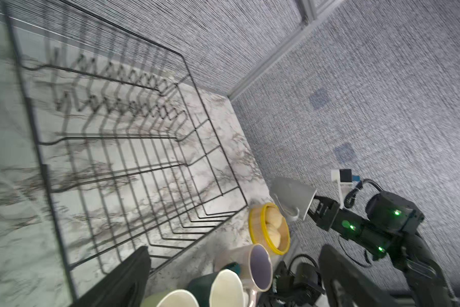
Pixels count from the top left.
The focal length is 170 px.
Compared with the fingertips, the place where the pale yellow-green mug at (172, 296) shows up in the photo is lower.
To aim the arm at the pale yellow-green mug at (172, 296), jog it 0.088 m to the left and 0.199 m down.
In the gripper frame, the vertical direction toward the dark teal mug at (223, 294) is down.
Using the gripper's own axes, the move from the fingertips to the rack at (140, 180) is 0.199 m to the left, 0.124 m down and 0.247 m forward.
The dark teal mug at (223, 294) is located 0.304 m from the end effector's fingertips.
